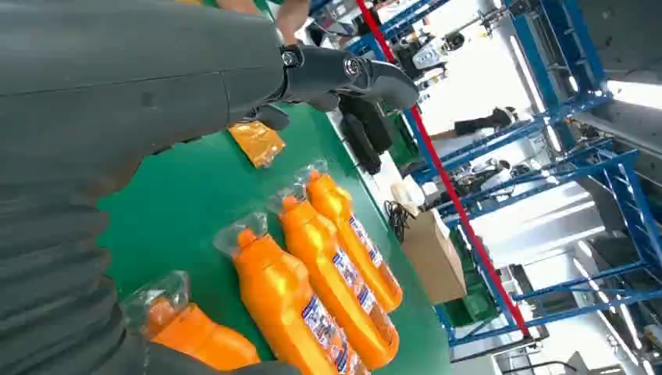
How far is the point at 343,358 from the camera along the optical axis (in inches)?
15.18

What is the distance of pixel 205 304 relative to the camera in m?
0.334
